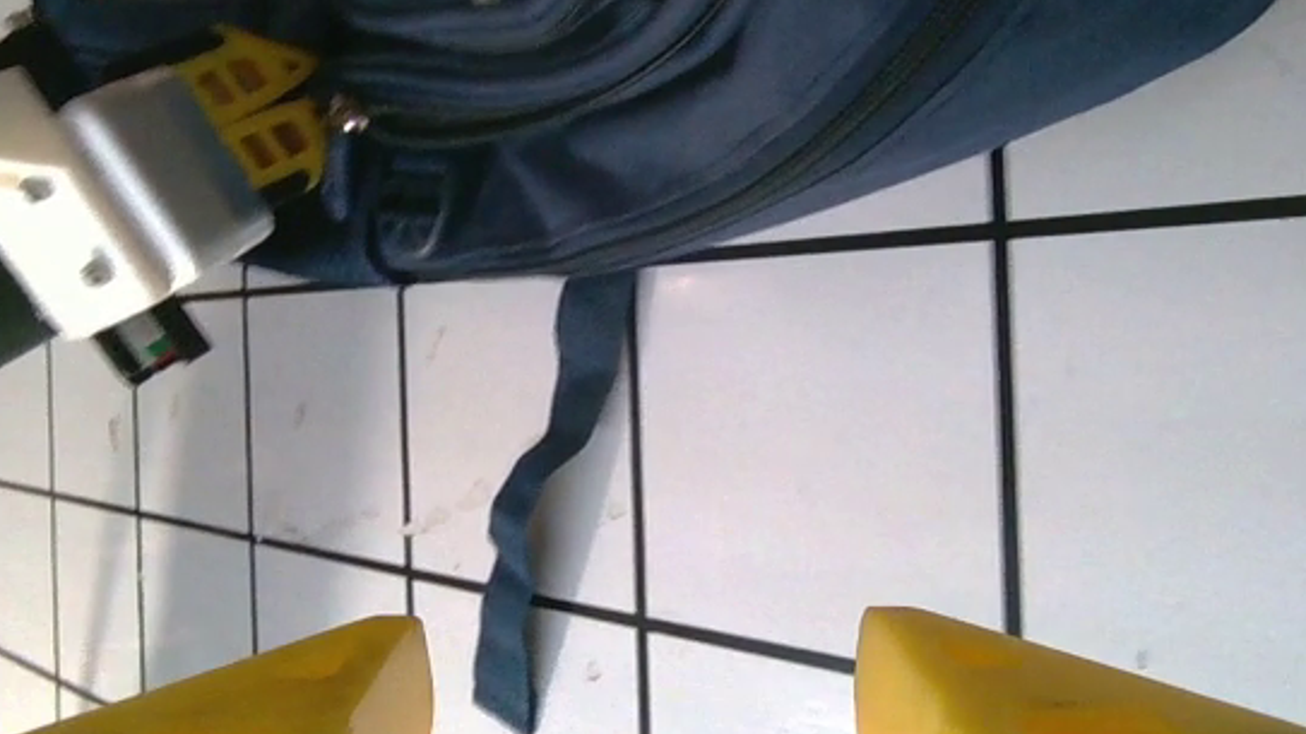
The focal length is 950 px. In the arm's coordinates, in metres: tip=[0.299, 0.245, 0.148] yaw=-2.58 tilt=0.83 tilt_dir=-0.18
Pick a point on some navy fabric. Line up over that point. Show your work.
Navy fabric: at (595, 304)
Going straight down, the gripper lands at: (1044, 502)
Offset right in the image ≈ -0.114 m
Offset up in the image ≈ 0.047 m
Image right, in the arm's axes = (cos(yaw), sin(yaw)) = (cos(-2.58), sin(-2.58)) = (-0.846, -0.533)
Image up, in the arm's axes = (-sin(yaw), cos(yaw)) = (0.533, -0.846)
Move = offset right × image right + offset up × image up = -0.114 × (-0.846, -0.533) + 0.047 × (0.533, -0.846) = (0.121, 0.021) m
New position = tip + move = (0.299, 0.245) + (0.121, 0.021) = (0.420, 0.266) m
Distance to move = √(0.121² + 0.021²) = 0.123 m
Already lined up (within 0.02 m)? 0.123 ≥ 0.02, so no
